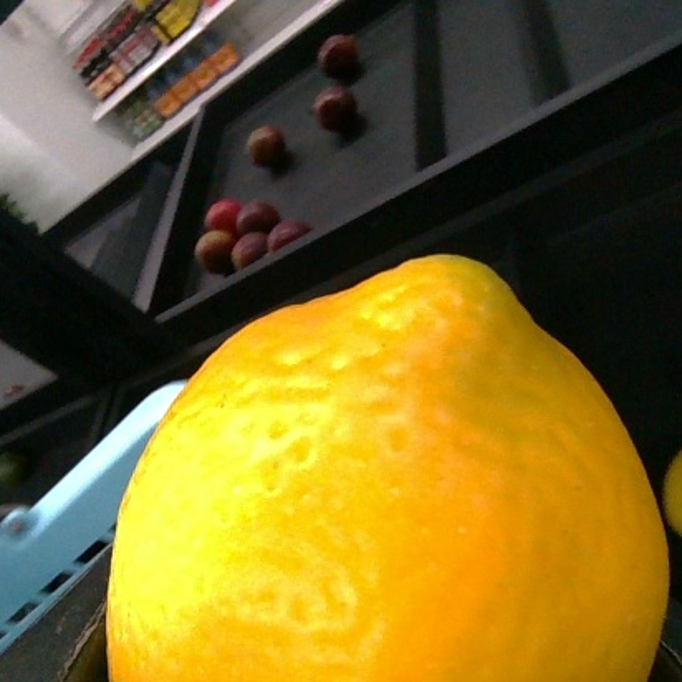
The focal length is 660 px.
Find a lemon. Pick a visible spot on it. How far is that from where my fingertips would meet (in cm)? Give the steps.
Where the fingertips would meet: at (355, 553), depth: about 10.0 cm
Lemon: at (386, 530), depth: about 5.8 cm
Forward = object depth - fingertip depth = 5.8 - 10.0 = -4.2 cm
Right of the fingertips: about -0.1 cm
Down from the fingertips: about -1.1 cm
Total distance = sqrt(forward^2 + right^2 + down^2) = sqrt((-4.2)^2 + (-0.1)^2 + (-1.1)^2) = 4.3 cm
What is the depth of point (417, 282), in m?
0.074
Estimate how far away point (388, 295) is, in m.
0.073
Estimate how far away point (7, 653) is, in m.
0.071
